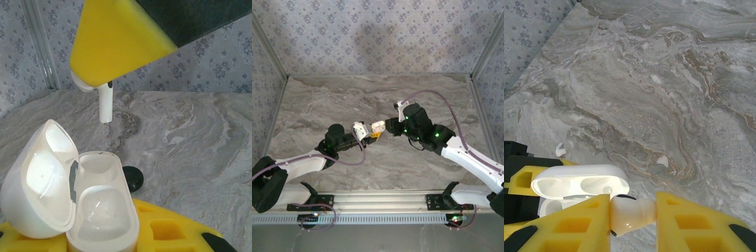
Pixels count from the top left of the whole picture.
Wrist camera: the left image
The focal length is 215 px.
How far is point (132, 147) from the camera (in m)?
0.435
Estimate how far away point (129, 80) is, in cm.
72.4
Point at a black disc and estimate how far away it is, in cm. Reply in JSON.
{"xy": [133, 178], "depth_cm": 33.9}
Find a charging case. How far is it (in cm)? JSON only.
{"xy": [101, 218], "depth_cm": 6.2}
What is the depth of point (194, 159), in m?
0.378
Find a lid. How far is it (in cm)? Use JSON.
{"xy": [39, 190], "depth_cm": 5.8}
